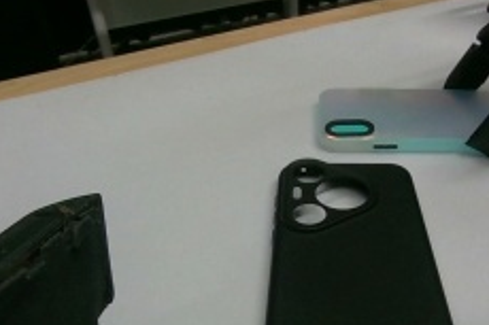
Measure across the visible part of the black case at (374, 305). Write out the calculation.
Physical size ≈ 7.5 cm
Edge pixels: (268, 305), (445, 305)
Size in the image = 445 - 268 = 177 px
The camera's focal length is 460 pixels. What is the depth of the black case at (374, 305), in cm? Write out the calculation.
Depth = focal length * physical size / size in the image = 460 * 7.5 / 177 = 19.5 cm
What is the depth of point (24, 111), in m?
0.36
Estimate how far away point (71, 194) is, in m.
0.28
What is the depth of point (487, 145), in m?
0.29
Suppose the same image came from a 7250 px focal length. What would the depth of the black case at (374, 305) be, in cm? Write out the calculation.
Depth = focal length * physical size / size in the image = 7250 * 7.5 / 177 = 307.2 cm
